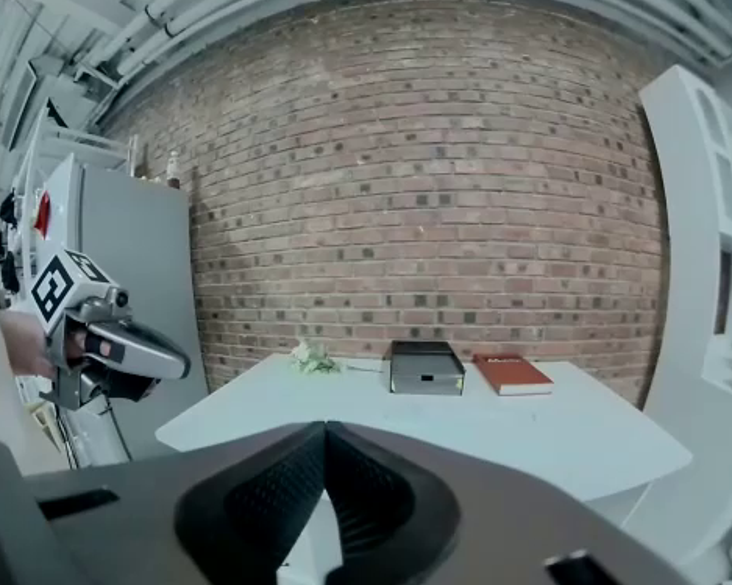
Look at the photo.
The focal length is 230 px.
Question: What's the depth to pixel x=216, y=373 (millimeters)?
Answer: Around 1016 mm.

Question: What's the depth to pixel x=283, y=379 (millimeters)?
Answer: Around 699 mm.

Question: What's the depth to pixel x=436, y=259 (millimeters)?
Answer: Around 829 mm.

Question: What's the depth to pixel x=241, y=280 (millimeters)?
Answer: Around 943 mm.

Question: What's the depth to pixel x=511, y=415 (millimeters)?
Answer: Around 493 mm.

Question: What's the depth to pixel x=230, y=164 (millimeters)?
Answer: Around 900 mm.

